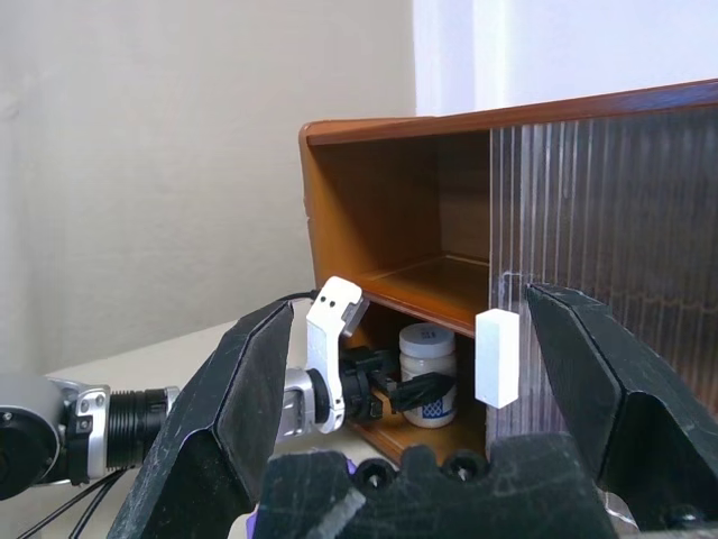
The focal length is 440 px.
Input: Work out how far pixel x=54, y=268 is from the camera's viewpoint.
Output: 66.9 cm
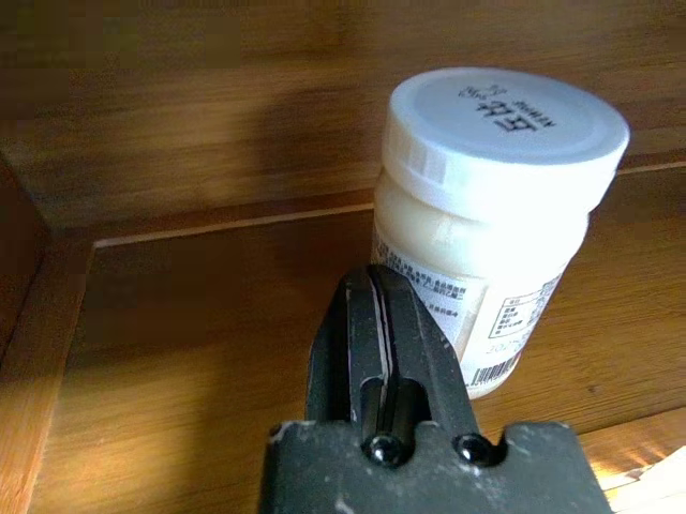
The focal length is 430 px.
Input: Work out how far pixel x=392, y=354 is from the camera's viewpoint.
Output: 7.4 cm
